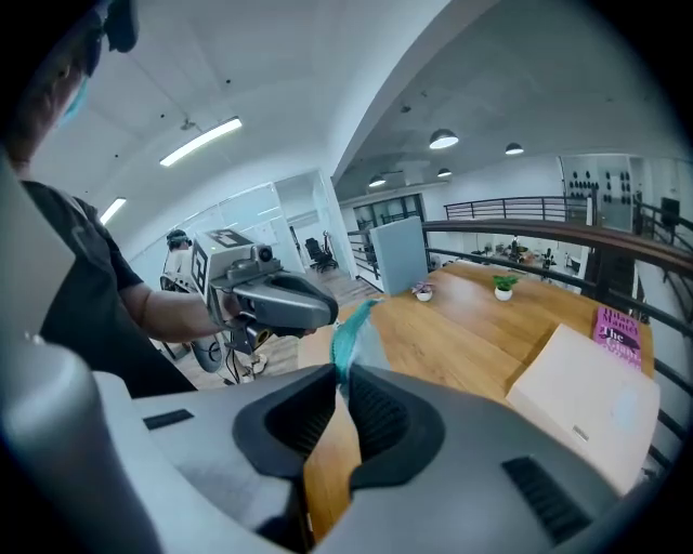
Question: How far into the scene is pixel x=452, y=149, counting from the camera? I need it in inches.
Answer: 163.1

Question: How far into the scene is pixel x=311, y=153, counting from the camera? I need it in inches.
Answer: 98.6

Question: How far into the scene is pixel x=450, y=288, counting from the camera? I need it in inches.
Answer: 25.5

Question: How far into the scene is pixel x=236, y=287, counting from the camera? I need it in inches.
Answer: 5.9

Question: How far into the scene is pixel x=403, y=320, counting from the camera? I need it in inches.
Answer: 22.4

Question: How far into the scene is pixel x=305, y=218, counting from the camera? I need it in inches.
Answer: 202.5

